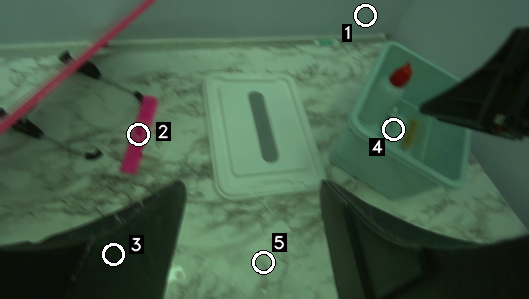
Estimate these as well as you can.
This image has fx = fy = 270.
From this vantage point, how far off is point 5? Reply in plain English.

Close to 43.3 centimeters.

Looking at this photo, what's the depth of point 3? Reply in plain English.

Maybe 7.5 centimeters.

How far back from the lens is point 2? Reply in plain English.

The camera is 47.4 centimeters from point 2.

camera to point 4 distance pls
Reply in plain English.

Its depth is about 64.9 centimeters.

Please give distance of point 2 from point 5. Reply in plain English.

Estimated: 30.6 centimeters.

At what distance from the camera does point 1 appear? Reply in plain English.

Maybe 77.2 centimeters.

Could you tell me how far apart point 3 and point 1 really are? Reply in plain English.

~87.9 centimeters

